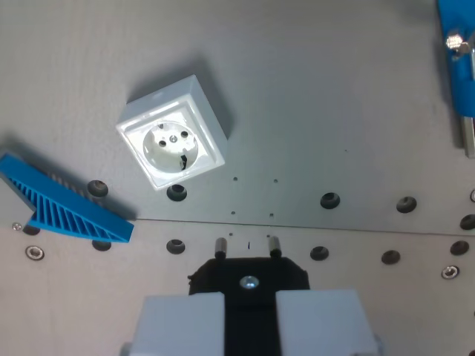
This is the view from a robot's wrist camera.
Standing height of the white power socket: 5.2cm.
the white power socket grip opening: 7.0cm.
